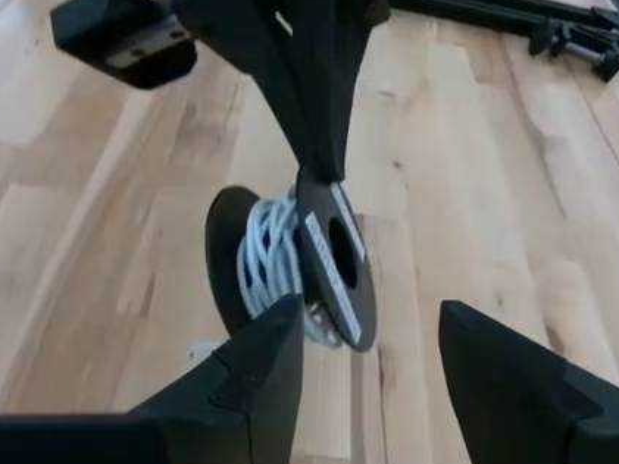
### How far away from the viewer does point (x=528, y=392) sit? Measure in inches.
2.6 inches

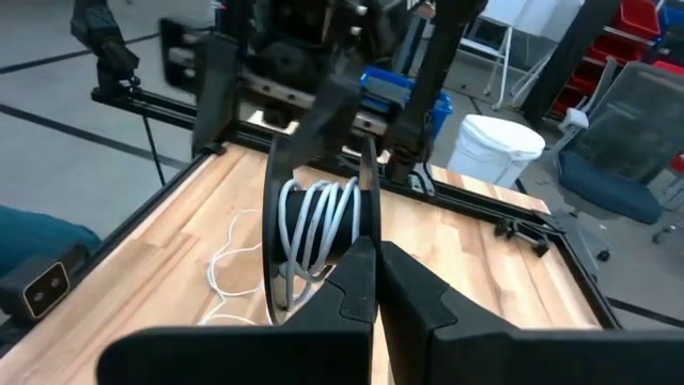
### How far away from the viewer does point (x=219, y=145) sit? Measure in inches.
26.6 inches

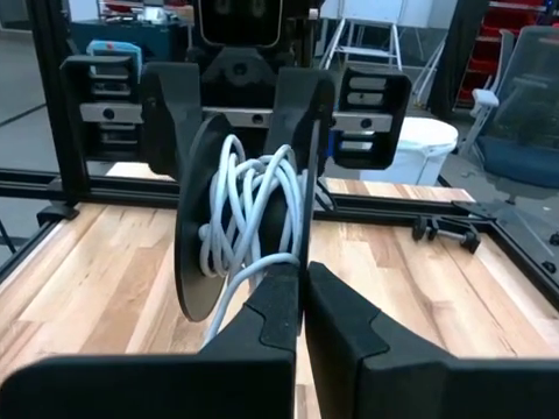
### How far away from the viewer does point (x=131, y=341) sit? Measure in inches.
15.6 inches

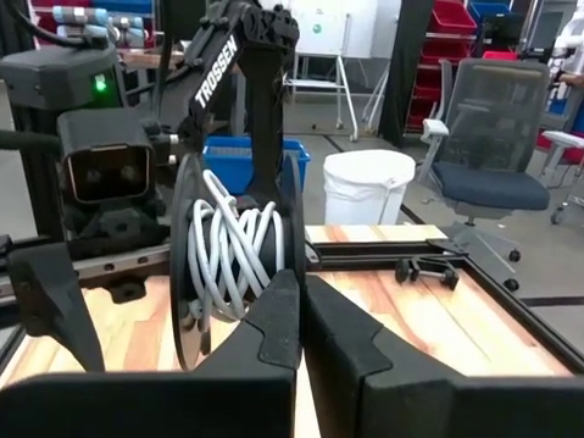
### How far away from the viewer does point (x=151, y=287) sit? Measure in inches.
24.7 inches

